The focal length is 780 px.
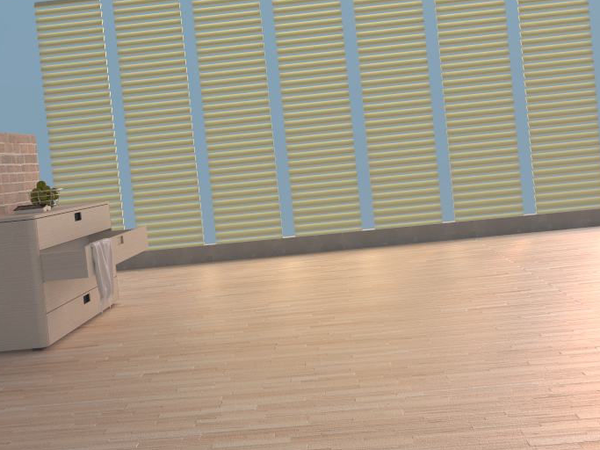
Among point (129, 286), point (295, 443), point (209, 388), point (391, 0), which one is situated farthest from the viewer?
point (391, 0)

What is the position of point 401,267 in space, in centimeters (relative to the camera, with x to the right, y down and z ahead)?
(64, 27, 498)

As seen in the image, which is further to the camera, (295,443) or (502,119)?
(502,119)

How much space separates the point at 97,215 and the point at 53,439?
7.32 ft

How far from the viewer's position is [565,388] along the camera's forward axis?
7.57 feet

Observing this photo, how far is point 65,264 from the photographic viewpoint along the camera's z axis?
353 cm

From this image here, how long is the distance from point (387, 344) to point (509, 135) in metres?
3.53

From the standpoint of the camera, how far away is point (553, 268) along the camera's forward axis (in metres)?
4.38

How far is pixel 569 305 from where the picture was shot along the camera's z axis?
3.41 metres

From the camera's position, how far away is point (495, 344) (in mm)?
2875

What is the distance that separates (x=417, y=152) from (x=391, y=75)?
25.4 inches

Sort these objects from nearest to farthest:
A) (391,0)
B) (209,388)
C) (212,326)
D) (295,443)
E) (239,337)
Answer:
1. (295,443)
2. (209,388)
3. (239,337)
4. (212,326)
5. (391,0)

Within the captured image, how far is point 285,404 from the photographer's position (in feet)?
7.94

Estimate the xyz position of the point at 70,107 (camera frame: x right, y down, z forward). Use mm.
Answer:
(-1851, -947, 6249)

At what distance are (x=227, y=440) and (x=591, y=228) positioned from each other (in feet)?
15.0

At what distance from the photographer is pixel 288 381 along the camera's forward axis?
266 cm

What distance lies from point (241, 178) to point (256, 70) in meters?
0.87

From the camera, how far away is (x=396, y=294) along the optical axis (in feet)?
13.3

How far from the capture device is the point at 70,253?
3.52 metres

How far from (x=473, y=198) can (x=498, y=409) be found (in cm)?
411

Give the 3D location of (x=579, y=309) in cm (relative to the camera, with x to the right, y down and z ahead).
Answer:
(118, 36, 331)

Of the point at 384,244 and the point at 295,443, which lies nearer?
the point at 295,443

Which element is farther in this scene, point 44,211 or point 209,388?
point 44,211
